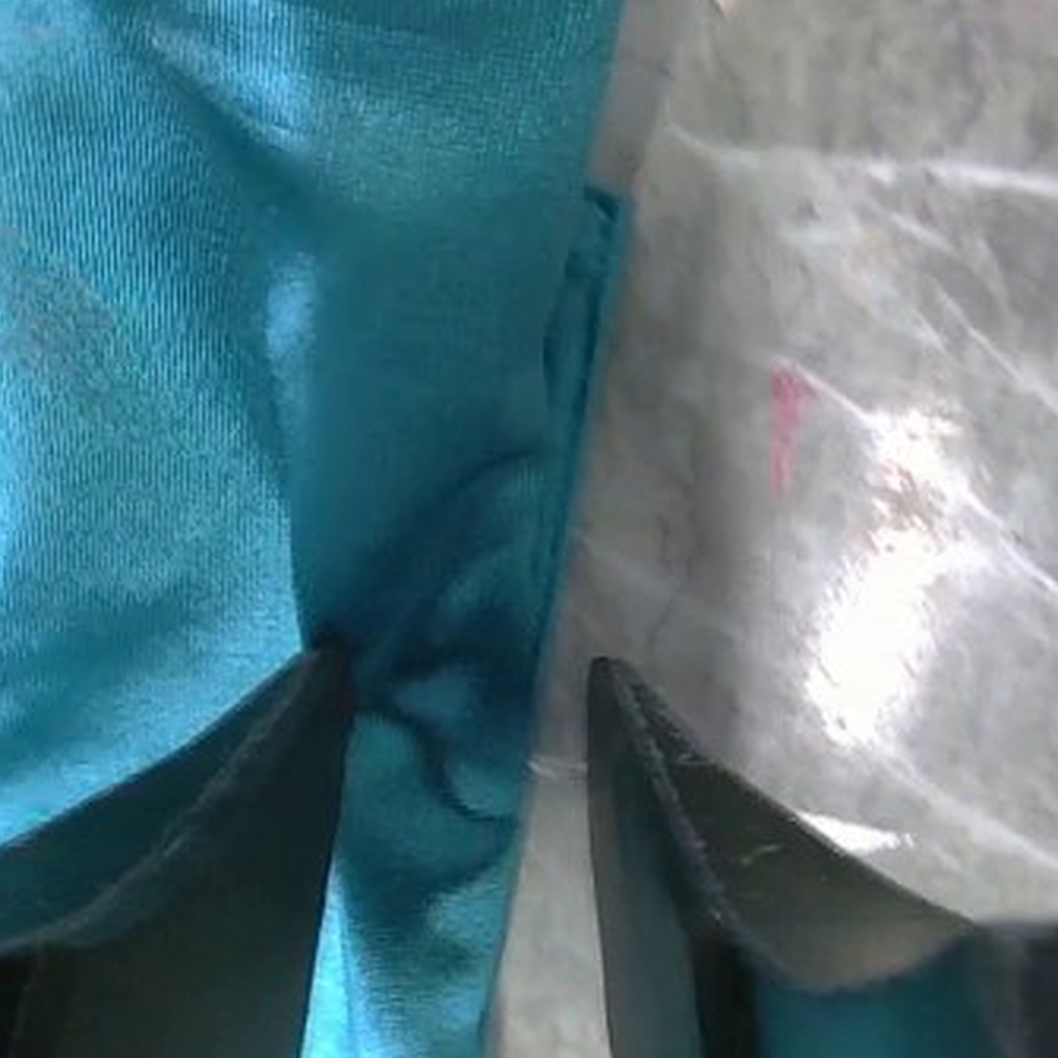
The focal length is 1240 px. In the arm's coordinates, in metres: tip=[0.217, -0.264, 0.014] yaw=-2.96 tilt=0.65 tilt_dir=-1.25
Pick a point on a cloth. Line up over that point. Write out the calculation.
Cloth: at (64, 263)
Spot straight below the gripper: (466, 680)
Error right in the picture ≈ -0.042 m
Error up in the picture ≈ 0.049 m
Picture right, in the arm's axes = (cos(yaw), sin(yaw)) = (cos(-2.96), sin(-2.96)) = (-0.984, -0.181)
Picture up, in the arm's axes = (-sin(yaw), cos(yaw)) = (0.181, -0.984)
Move = error right × picture right + error up × picture up = -0.042 × (-0.984, -0.181) + 0.049 × (0.181, -0.984) = (0.050, -0.041) m
Goal = tip + move = (0.217, -0.264) + (0.050, -0.041) = (0.267, -0.305) m
Distance to move = √(0.050² + (-0.041)²) = 0.065 m
Lined up before the move (within 0.02 m)? 0.065 ≥ 0.02, so no
